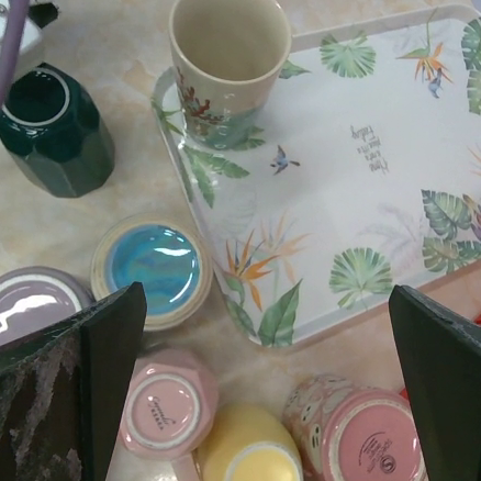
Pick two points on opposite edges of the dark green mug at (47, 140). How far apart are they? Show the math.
Real size ≈ 7.4 cm
Edge pixels: (15, 162), (96, 108)
Size in the image = √((96 − 15)² + (162 − 108)²) = 97 px
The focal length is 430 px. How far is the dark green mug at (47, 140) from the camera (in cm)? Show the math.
Distance = focal length × real size / size in the image = 430 × 7.4 / 97 = 32.8 cm
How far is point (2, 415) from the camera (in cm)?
7.0
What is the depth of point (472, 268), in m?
0.489
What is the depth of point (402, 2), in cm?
55.1
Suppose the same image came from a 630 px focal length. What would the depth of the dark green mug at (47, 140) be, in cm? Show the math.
Distance = focal length × real size / size in the image = 630 × 7.4 / 97 = 48.1 cm
